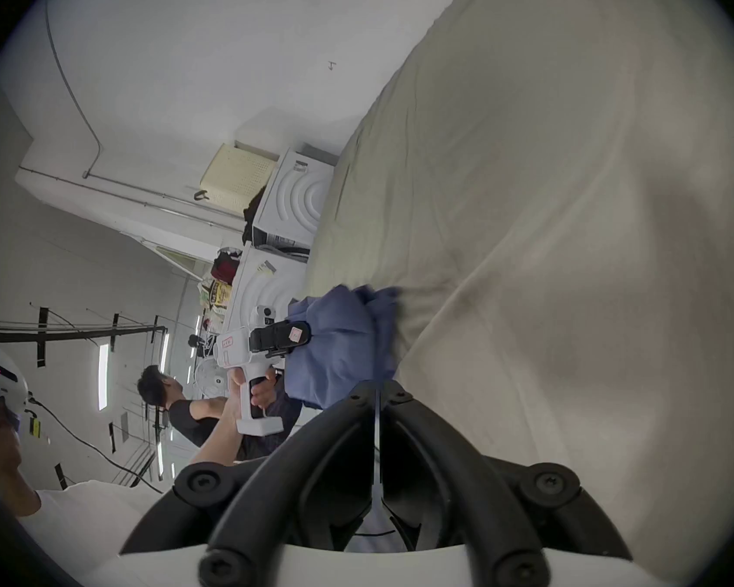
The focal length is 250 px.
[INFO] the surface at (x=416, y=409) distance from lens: 8 centimeters
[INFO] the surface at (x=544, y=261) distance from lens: 13 centimeters
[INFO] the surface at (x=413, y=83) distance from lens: 45 centimeters
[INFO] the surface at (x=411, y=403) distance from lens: 9 centimeters
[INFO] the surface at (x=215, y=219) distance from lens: 189 centimeters
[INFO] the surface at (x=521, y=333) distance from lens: 13 centimeters
